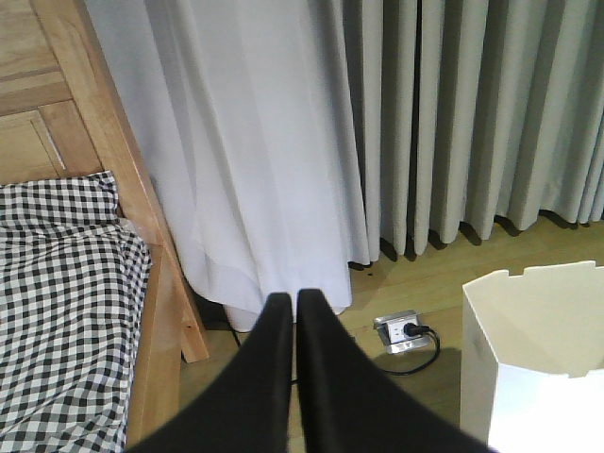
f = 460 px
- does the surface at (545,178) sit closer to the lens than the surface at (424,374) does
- no
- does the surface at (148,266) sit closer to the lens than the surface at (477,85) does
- yes
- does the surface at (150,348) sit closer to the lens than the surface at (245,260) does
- yes
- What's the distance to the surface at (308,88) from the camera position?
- 99.6 cm
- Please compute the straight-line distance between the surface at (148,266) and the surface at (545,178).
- 114.4 cm
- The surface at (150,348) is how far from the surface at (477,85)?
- 98.3 cm
